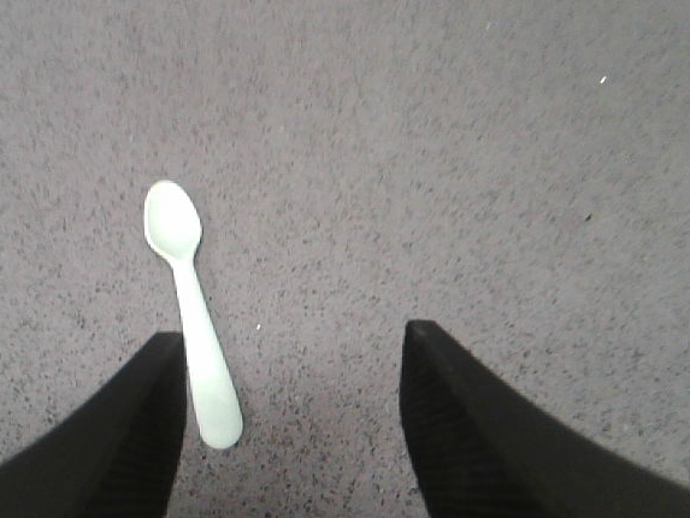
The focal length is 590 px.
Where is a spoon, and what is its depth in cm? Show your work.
Location: (189, 315)
Endpoints: (161, 181), (227, 447)
Span in the image = √((227 - 161)² + (447 - 181)²) = 274 px
Real span ≈ 16.6 cm
Depth = focal length × real span / span in the image = 590 × 16.6 / 274 = 35.7 cm
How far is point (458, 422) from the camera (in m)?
0.084
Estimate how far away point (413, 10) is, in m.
0.494
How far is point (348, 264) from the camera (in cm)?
36.1
